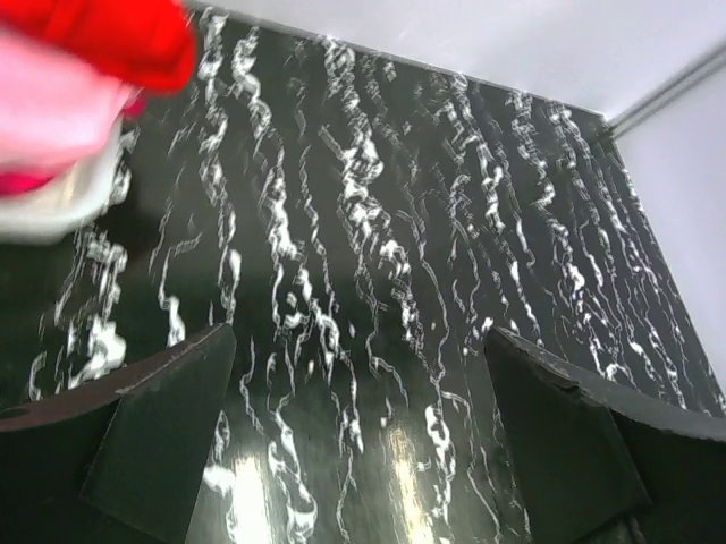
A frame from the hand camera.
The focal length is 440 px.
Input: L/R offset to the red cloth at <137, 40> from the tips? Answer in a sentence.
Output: Relative to the jaws, the side-to-side position of the red cloth at <137, 40> is 5.3 inches to the left.
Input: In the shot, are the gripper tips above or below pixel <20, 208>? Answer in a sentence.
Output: In the shot, the gripper tips are below pixel <20, 208>.
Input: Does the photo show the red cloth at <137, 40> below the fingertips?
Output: No.
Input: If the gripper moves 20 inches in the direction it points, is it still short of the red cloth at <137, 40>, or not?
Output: No.
